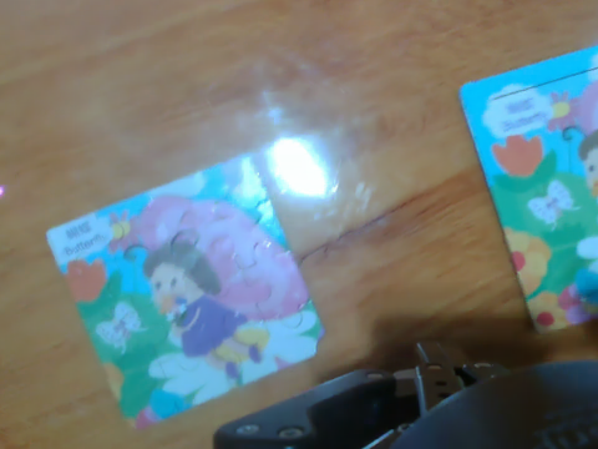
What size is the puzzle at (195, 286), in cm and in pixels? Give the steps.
Actual size ≈ 12.0 cm
Edge pixels: (87, 332), (287, 248)
Size in the image = √((287 − 87)² + (332 − 248)²) = 217 px
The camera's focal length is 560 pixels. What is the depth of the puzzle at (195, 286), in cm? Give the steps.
Distance = focal length × actual size / size in the image = 560 × 12.0 / 217 = 31.0 cm
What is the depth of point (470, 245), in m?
0.323
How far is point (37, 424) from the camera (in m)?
0.315
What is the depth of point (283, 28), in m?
0.324
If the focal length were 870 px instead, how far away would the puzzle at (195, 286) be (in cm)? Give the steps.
Distance = focal length × actual size / size in the image = 870 × 12.0 / 217 = 48.1 cm
